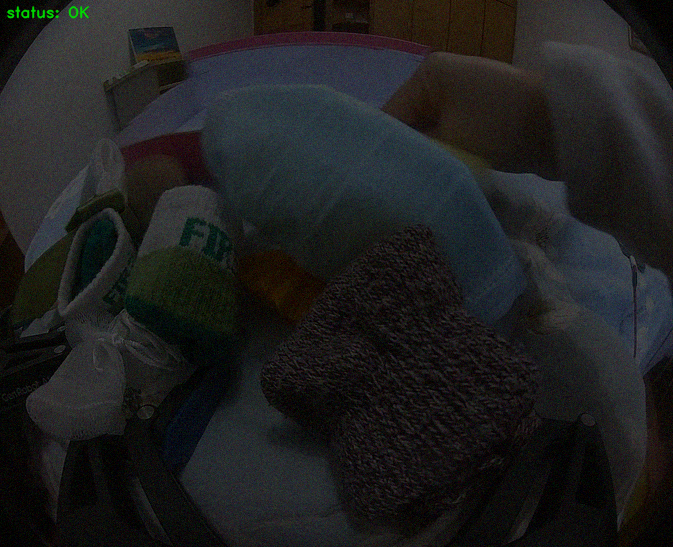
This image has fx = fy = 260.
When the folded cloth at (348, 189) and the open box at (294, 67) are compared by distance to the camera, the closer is the folded cloth.
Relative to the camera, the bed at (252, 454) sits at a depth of 76 millimetres.
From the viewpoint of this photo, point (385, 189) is 69 millimetres away.
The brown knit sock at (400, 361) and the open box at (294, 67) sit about 290 millimetres from each other.
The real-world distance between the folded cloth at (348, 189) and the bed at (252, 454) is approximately 96 millimetres.
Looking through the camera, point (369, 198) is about 70 millimetres away.
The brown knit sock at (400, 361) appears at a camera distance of 60 millimetres.
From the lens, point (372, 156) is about 69 millimetres away.
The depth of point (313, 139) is 71 millimetres.
